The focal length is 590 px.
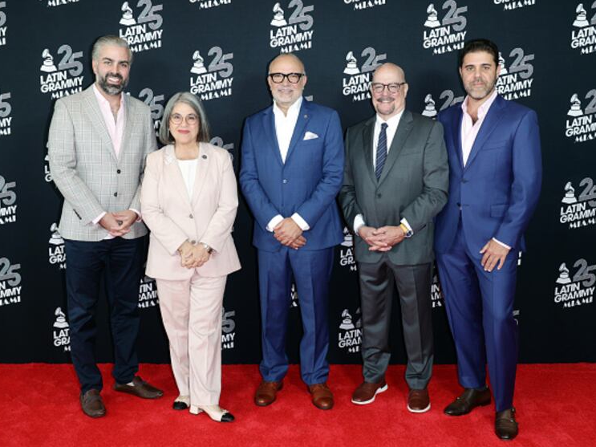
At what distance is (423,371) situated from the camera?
3.51 metres

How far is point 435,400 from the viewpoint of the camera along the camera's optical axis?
142 inches

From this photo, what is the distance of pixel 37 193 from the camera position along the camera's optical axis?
4109 mm

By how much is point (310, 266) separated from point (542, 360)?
1964mm

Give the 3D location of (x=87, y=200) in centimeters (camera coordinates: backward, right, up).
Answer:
(-327, -116, 13)

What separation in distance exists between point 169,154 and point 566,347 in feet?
10.00

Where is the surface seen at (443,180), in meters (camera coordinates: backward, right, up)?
(-3.27, 0.80, 0.24)

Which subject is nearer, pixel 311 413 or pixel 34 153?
pixel 311 413

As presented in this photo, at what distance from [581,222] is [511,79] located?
109 cm

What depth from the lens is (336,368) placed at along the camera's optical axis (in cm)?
416

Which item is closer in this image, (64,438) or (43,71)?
(64,438)

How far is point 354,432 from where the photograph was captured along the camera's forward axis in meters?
3.22

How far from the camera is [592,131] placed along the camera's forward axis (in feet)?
12.9

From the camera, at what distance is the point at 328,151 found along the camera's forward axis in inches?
134

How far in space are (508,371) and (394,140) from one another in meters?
1.42

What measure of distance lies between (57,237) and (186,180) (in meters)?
1.46

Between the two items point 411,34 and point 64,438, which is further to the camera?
point 411,34

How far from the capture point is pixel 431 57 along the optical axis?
3.91 m

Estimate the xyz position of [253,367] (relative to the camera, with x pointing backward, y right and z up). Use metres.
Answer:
(-4.22, -0.32, -1.03)

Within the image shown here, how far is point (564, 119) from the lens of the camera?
12.9 feet

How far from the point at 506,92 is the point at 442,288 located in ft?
4.69
